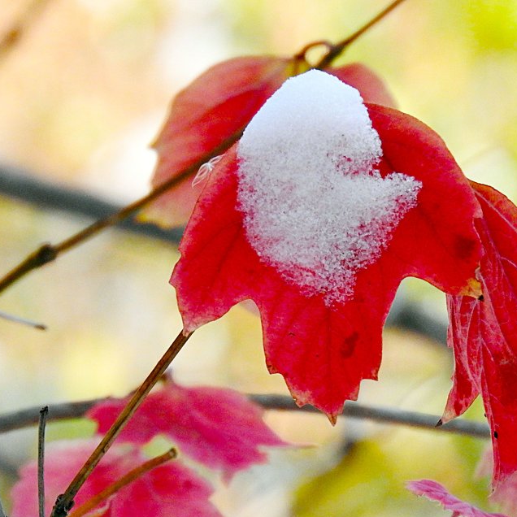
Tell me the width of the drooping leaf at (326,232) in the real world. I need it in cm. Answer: 5.4 cm.
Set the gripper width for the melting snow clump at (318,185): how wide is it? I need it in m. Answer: 0.035 m.
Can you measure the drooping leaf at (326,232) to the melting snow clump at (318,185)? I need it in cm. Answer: 1.0 cm.
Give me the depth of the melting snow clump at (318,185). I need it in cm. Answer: 25.3 cm.
